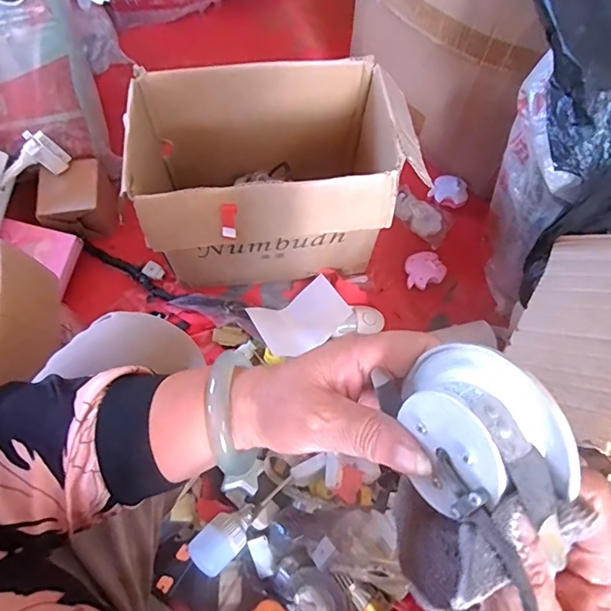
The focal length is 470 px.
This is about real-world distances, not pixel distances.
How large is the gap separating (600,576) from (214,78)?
0.713 meters

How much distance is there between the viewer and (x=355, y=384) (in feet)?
0.785

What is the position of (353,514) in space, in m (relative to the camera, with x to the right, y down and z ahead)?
(0.071, 0.306, 0.692)

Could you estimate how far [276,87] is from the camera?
72.5 centimetres

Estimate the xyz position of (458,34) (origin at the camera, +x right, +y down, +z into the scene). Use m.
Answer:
(0.230, -0.406, 0.705)

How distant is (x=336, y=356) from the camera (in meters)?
0.240

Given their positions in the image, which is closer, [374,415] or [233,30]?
[374,415]

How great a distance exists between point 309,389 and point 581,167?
0.456 meters

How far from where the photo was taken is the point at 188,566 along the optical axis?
0.710 metres

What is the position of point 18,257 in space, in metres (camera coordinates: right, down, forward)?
(-0.344, -0.058, 0.563)

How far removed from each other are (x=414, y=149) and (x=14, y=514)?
25.35 inches

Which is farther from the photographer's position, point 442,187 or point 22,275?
point 442,187

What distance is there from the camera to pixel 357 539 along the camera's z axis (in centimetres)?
67.8

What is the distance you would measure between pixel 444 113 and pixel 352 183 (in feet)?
1.220

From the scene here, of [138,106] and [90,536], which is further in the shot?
[138,106]

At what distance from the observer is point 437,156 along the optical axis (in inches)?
37.92

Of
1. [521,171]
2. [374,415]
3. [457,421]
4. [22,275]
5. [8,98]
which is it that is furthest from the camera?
[8,98]

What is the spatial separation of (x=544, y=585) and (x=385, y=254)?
2.525ft

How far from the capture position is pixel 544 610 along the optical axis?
183mm

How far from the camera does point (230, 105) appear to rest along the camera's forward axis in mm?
735

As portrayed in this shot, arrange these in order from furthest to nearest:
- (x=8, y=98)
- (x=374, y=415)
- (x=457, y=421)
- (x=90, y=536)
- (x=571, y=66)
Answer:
1. (x=8, y=98)
2. (x=571, y=66)
3. (x=90, y=536)
4. (x=374, y=415)
5. (x=457, y=421)

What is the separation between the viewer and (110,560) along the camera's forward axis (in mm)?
385

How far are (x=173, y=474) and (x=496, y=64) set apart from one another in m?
0.742
